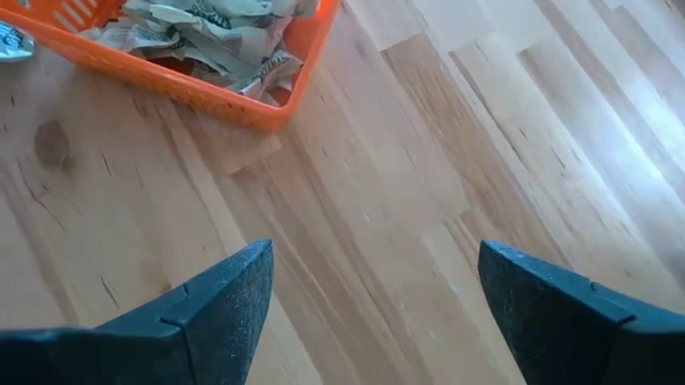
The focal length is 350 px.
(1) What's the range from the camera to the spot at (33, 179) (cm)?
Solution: Its depth is about 18.5 centimetres.
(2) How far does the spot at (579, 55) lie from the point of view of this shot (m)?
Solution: 0.260 metres from the camera.
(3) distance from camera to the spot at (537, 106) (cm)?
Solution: About 24.3 centimetres.
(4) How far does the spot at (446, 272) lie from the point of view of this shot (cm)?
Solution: Maybe 20.5 centimetres.
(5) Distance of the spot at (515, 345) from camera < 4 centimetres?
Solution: no
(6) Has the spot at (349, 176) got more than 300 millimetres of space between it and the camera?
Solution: no
